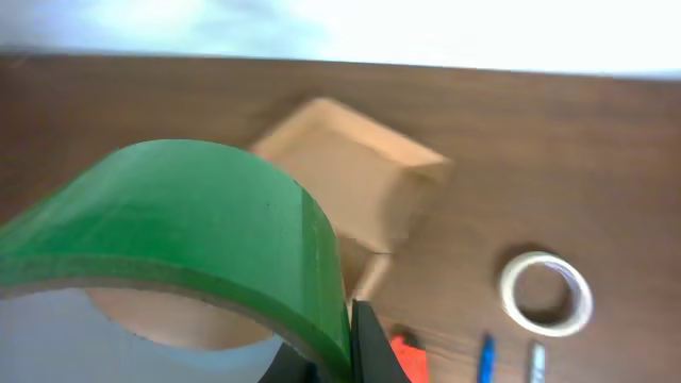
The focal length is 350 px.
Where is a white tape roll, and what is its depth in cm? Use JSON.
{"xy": [566, 328], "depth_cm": 39.0}
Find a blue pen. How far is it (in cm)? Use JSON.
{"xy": [487, 352], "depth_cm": 41.1}
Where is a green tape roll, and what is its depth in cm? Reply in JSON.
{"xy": [183, 219], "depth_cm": 6.6}
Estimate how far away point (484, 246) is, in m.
0.453
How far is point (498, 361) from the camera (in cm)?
41.2
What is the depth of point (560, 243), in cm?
43.6
